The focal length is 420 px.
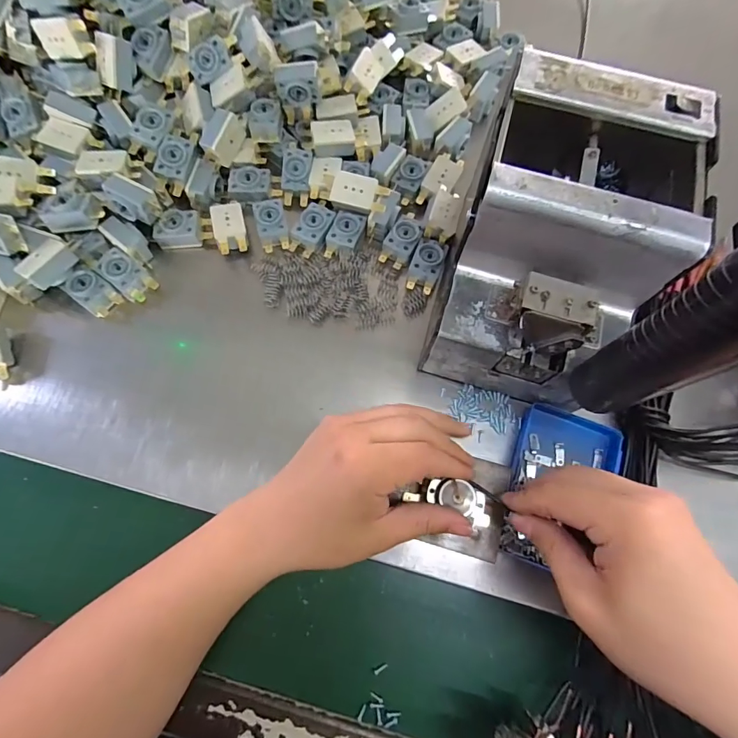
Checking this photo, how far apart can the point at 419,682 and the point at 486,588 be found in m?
0.082

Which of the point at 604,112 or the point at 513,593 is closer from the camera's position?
the point at 604,112

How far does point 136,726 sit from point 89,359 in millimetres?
250

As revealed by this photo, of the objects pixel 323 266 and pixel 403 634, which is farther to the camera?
pixel 323 266

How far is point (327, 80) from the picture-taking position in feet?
1.269

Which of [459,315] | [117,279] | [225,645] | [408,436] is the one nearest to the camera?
[408,436]

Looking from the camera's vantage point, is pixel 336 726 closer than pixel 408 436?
No

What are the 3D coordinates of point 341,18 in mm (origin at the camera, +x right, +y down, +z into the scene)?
(-27, -343, 408)

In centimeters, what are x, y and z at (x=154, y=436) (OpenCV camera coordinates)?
(-16.3, 5.2, 31.8)

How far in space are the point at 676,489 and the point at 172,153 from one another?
0.514 m

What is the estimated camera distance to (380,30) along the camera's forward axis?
0.431 metres

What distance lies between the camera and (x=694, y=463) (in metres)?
0.312

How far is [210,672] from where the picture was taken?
0.291 meters

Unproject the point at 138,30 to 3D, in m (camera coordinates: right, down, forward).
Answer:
(-0.200, -0.293, 0.361)

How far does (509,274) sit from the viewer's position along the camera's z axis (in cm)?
27.9

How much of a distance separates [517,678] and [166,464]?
0.979 feet

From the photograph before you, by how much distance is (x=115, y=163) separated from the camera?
1.165ft

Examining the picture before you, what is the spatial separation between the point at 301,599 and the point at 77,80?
0.461m

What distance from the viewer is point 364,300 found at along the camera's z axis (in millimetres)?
352

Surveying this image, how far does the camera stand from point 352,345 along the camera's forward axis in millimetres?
360

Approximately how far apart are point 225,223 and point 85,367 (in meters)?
0.163

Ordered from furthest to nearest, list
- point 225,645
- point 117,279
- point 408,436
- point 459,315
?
point 117,279 > point 225,645 > point 459,315 > point 408,436

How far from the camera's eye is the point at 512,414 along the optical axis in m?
0.332
